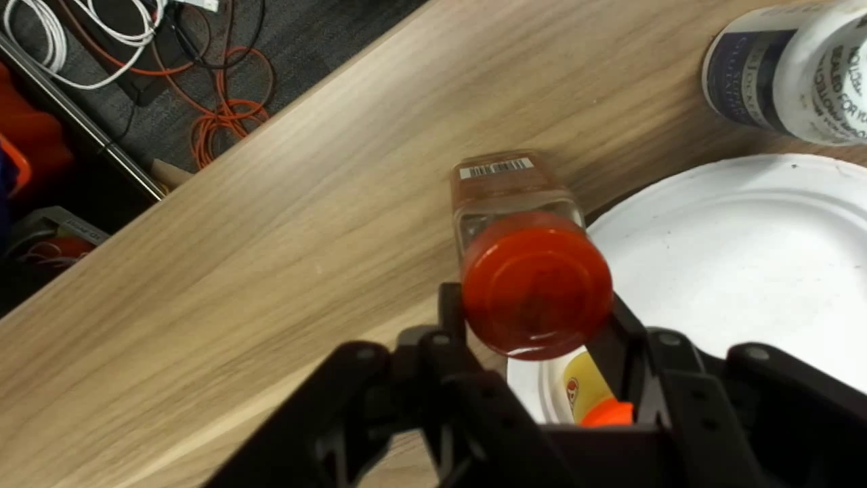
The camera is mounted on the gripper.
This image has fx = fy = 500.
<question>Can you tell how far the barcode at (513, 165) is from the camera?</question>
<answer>The depth is 21.0 centimetres.</answer>
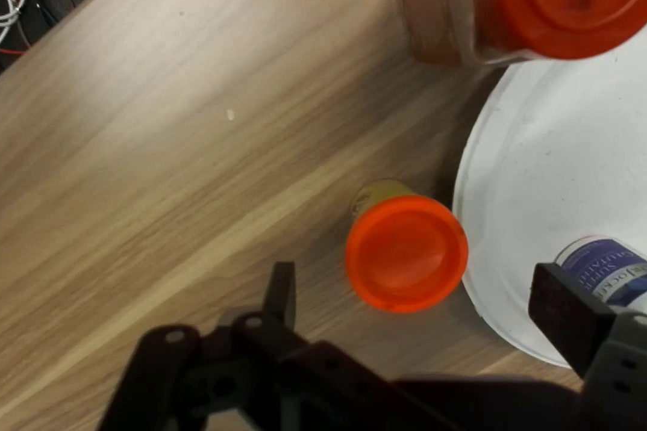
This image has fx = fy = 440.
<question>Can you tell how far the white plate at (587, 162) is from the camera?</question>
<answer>The depth is 22.6 centimetres.</answer>
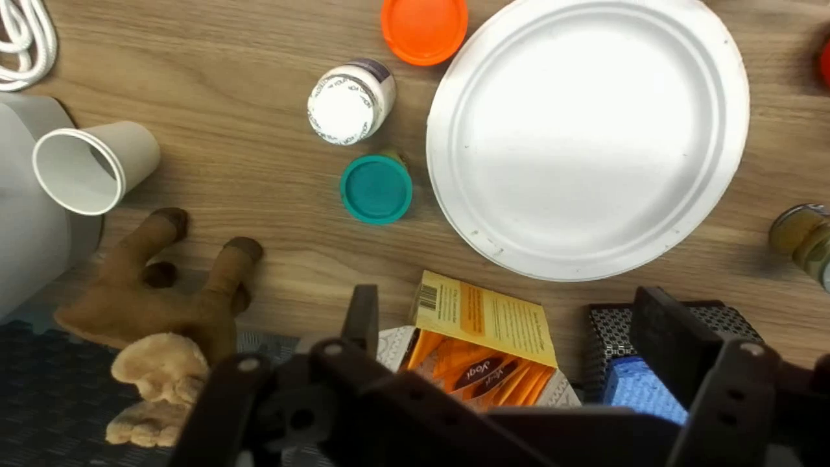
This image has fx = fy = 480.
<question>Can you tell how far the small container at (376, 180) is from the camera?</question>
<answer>The depth is 32.9 centimetres.</answer>
